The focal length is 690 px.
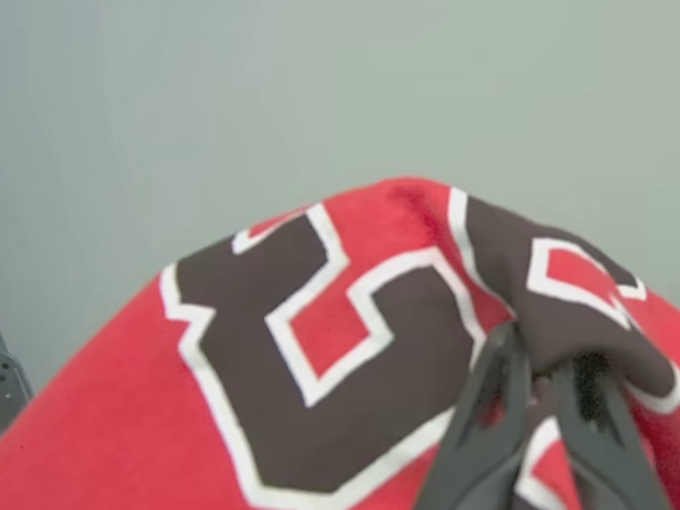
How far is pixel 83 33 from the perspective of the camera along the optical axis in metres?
0.692

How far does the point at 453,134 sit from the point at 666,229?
21.3 centimetres

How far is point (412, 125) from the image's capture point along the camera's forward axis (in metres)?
0.623

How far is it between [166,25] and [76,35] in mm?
90

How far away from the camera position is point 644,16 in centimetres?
52.0

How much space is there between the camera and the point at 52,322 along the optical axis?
0.867m

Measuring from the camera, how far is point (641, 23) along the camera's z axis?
0.523 metres

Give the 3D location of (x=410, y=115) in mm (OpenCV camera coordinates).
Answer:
(64, -124, 621)

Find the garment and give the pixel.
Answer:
[217,496]

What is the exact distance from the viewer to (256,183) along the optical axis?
2.301 ft

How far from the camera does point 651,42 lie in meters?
0.526

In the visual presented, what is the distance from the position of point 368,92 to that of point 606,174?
22.2cm

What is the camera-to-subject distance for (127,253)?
2.587ft

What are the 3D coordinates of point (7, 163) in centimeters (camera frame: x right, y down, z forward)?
(-32.3, -8.9, 78.6)
